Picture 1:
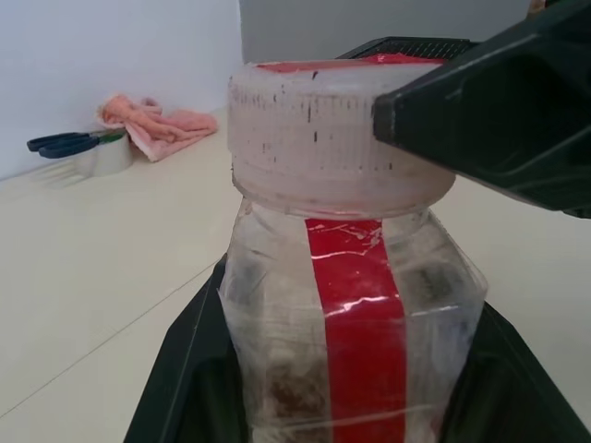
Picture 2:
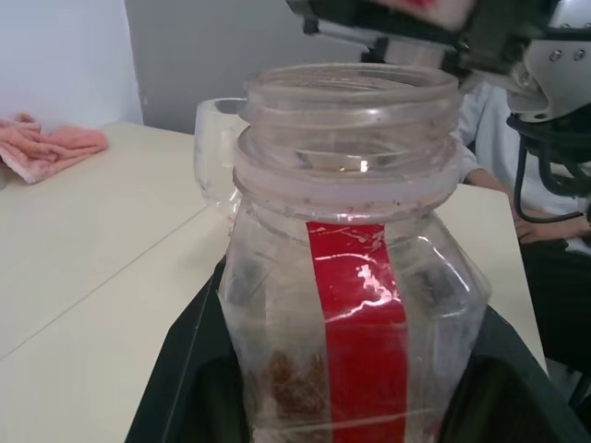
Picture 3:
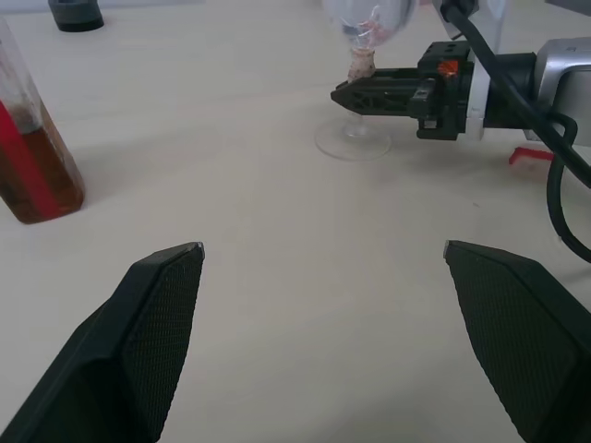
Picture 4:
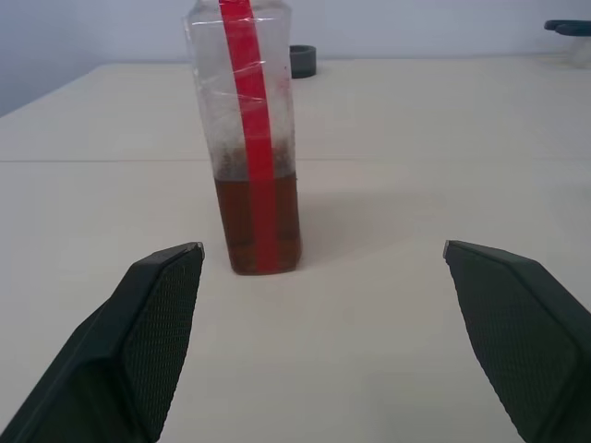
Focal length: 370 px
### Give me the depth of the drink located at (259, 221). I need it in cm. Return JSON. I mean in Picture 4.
{"result_cm": 19.6}

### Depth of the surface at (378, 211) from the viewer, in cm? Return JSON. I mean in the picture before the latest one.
{"result_cm": 25.5}

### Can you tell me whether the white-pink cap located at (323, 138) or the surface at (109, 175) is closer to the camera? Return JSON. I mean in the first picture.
{"result": "white-pink cap located at (323, 138)"}

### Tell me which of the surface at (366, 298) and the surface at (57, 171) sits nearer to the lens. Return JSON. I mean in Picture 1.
{"result": "surface at (366, 298)"}

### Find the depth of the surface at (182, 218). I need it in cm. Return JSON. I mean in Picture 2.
{"result_cm": 43.4}

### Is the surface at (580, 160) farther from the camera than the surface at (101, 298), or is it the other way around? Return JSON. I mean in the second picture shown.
{"result": "surface at (101, 298)"}

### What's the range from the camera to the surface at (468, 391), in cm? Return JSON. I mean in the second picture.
{"result_cm": 6.3}

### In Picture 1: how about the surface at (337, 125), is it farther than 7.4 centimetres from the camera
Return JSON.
{"result": false}

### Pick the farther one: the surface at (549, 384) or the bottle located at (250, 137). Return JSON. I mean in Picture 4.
{"result": "bottle located at (250, 137)"}

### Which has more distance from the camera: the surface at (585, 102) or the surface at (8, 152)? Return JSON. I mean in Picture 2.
{"result": "surface at (8, 152)"}

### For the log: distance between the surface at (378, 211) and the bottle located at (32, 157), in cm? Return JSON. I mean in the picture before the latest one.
{"result_cm": 22.4}

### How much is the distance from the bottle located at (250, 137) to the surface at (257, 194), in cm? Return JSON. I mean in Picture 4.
{"result_cm": 2.9}

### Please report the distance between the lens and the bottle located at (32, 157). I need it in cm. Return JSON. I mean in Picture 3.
{"result_cm": 22.1}

